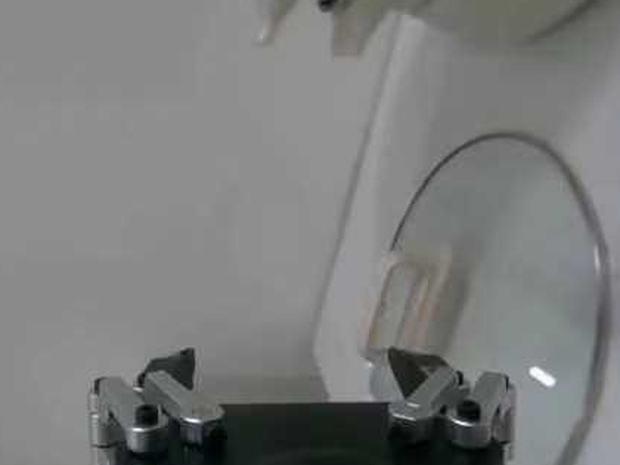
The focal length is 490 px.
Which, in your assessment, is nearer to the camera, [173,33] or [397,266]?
[397,266]

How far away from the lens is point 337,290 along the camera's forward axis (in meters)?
0.677

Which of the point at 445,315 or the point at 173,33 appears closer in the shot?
the point at 445,315

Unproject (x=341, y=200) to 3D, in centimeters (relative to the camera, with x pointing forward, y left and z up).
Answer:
(70.3, -4.3, 4.6)

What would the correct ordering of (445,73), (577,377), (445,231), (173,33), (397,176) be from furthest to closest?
(173,33), (397,176), (445,73), (445,231), (577,377)

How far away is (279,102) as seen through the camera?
65.3cm

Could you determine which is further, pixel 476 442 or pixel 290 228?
pixel 290 228

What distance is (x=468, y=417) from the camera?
15.8 cm

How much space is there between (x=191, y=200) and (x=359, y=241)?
236mm

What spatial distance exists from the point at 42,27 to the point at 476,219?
21.81 inches

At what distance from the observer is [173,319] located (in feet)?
2.301

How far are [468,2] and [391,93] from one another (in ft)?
1.072

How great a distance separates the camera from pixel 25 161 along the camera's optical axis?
61.0 centimetres

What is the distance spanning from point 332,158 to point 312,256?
0.143 metres

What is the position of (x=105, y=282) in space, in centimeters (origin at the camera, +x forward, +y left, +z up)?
(66.9, 29.3, -7.2)

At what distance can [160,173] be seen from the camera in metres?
0.646

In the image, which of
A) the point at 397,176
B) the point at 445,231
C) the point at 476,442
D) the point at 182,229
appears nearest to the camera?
the point at 476,442

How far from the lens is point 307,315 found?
0.737 meters

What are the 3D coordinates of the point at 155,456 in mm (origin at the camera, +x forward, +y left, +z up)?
(143, 47, -68)

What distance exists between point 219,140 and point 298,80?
0.437ft

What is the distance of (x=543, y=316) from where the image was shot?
29.8 cm

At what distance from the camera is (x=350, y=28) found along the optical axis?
1.102ft

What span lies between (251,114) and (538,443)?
506mm
